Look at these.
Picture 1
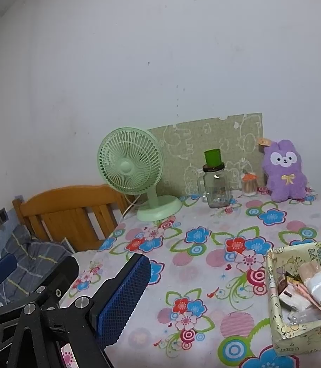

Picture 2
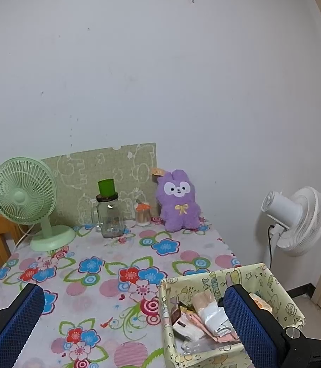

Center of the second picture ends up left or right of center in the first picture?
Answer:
right
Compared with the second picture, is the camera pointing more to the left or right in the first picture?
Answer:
left
